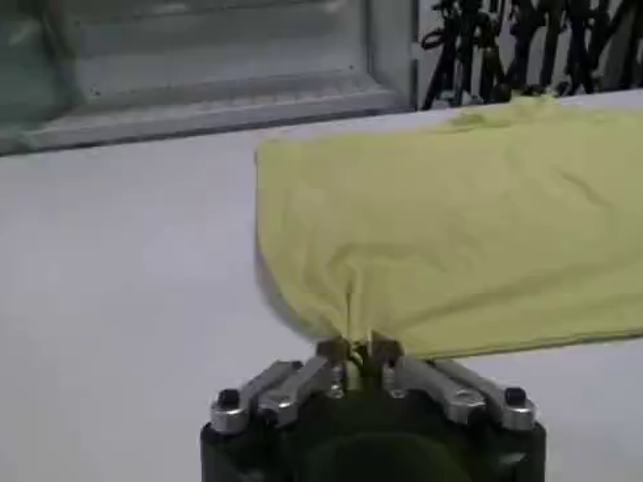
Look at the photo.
**closer to camera: pixel column 15, row 409 or pixel column 225, row 199?**
pixel column 15, row 409

**What's the distance from my viewpoint to pixel column 101, row 287? Answer in m. Leave out the unit.**
0.274

**Which one is more distant from the lens: pixel column 70, row 312 or pixel column 139, row 401?**
pixel column 70, row 312

**What's the camera's distance to pixel column 157, row 439? Answer in m. Leave out the unit.**
0.181

**How far apart, point to point, are pixel column 180, row 438 and pixel column 15, row 409? Answer in m. Leave out the unit.**
0.085

**How far would I have to move to get from pixel column 157, row 439 to pixel column 101, row 287 in a straight line? Answer in m. Leave out the unit.**
0.128

**From the viewpoint of this shot, is pixel column 180, row 438 under 0.32 meters away? Return a boolean.**
true

**How far is pixel column 139, row 401 to pixel column 70, row 312? Answer in m. Leave out the unit.**
0.093

